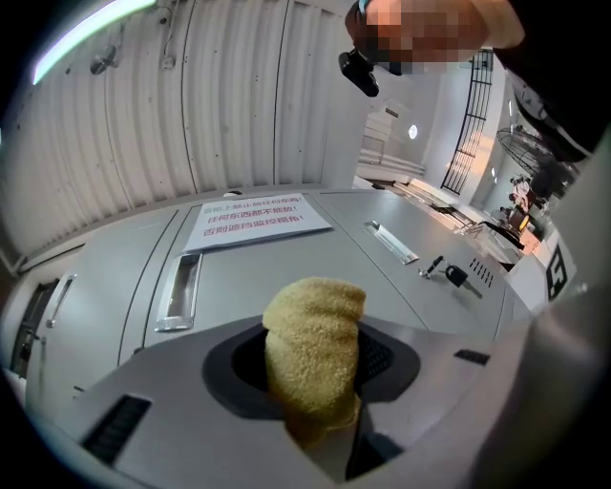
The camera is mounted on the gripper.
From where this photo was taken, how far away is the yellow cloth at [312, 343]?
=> Roughly 65 mm
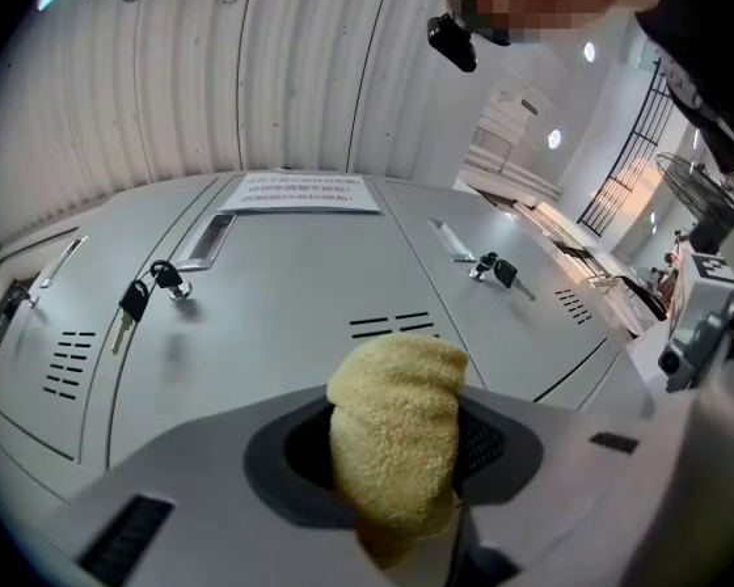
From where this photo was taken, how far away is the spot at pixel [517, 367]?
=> Roughly 135 mm
